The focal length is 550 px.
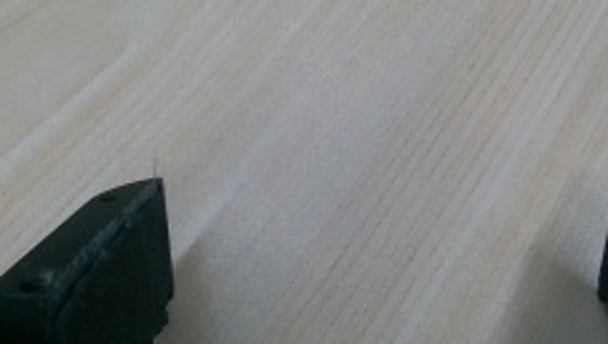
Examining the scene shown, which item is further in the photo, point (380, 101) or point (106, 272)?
point (380, 101)

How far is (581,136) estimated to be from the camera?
0.115 m

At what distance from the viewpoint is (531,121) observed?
0.118 metres

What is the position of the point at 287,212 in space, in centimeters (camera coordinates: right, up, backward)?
(-0.3, -0.8, -11.1)

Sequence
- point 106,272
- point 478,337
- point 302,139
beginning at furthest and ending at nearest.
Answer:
point 302,139 > point 478,337 > point 106,272

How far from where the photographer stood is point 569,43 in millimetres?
128

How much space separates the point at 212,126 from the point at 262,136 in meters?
0.012

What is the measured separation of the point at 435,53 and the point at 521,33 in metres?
0.022

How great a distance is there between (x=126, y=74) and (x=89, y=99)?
0.010 m

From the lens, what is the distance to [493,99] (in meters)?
0.121

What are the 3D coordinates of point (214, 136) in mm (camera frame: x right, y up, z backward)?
(-19, 8, -121)

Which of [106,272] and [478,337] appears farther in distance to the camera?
[478,337]

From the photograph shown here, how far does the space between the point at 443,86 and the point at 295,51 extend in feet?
0.118

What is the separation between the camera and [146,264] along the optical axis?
8.3cm

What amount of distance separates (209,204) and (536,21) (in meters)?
0.090

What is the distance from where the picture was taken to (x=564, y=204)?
0.108 metres

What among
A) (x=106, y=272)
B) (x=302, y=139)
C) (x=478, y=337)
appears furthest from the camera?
(x=302, y=139)

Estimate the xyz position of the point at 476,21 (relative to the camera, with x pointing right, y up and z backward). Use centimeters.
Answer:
(4.3, 3.7, -13.2)

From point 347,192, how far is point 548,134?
46 mm

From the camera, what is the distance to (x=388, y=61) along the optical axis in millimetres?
128

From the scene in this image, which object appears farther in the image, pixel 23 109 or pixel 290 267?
pixel 23 109

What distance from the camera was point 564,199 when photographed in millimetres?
109

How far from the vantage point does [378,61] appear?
128mm
